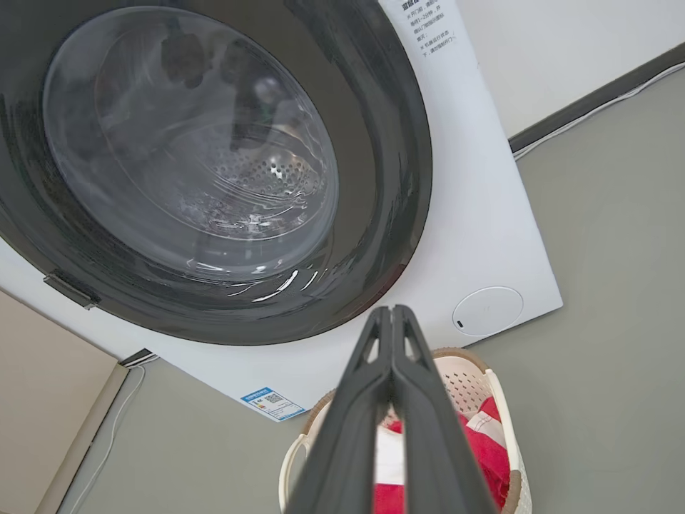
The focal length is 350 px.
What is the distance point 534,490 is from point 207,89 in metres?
0.602

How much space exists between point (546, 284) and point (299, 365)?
42.5cm

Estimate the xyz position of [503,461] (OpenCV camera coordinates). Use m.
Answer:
(0.172, 0.220, 0.344)

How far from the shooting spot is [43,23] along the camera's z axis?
12.98 inches

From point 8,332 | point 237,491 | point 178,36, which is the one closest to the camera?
point 178,36

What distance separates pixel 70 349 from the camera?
4.446 ft

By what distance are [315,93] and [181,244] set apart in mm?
279

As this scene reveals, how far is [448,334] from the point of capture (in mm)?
568

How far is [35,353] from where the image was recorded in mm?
1271

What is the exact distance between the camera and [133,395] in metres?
1.311

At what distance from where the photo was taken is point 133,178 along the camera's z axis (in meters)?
0.458

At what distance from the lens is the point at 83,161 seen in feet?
1.412

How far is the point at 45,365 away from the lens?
1276 millimetres

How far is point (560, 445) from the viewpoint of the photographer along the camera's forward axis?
41.6cm

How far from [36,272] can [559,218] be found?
878 mm

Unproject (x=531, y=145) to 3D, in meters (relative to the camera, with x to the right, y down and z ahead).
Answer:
(0.525, -0.311, 0.947)

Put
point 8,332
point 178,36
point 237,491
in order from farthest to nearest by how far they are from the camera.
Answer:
point 8,332, point 237,491, point 178,36

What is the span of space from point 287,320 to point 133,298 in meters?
0.207

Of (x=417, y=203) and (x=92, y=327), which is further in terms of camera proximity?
(x=92, y=327)

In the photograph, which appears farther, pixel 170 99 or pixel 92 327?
pixel 92 327

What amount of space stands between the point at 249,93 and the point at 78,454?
4.683 feet

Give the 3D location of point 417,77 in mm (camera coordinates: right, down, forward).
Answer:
(76, -180, 360)

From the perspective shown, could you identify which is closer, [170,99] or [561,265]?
[170,99]
